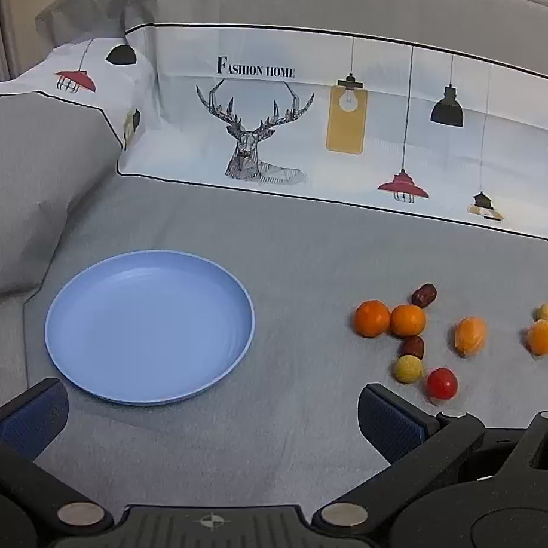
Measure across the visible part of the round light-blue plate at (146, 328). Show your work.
Physical span ≈ 19.6 cm
Edges: (45, 327), (254, 327)
Span in pixels = 254 − 45 = 209 px
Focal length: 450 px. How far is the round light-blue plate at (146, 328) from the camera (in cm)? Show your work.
Depth = focal length × physical span / span in pixels = 450 × 19.6 / 209 = 42.2 cm
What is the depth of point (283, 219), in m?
0.57
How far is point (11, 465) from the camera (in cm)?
6.9
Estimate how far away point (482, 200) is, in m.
0.60
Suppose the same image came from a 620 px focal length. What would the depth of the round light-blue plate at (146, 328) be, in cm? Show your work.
Depth = focal length × physical span / span in pixels = 620 × 19.6 / 209 = 58.1 cm
